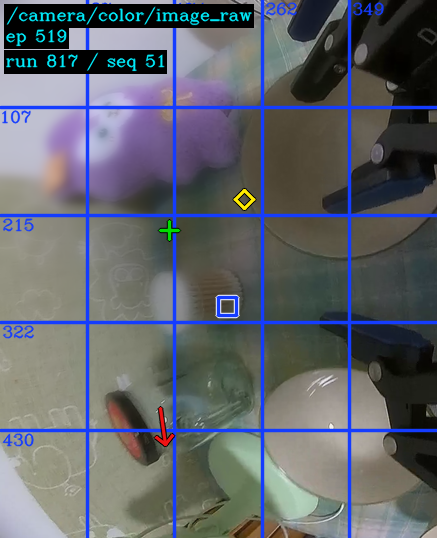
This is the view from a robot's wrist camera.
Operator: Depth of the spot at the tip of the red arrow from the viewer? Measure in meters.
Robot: roughly 0.171 m
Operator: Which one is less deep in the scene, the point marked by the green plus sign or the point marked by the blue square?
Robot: the point marked by the blue square
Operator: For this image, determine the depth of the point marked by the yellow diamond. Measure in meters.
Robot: roughly 0.245 m
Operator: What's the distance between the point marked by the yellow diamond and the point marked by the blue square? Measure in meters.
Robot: roughly 0.105 m
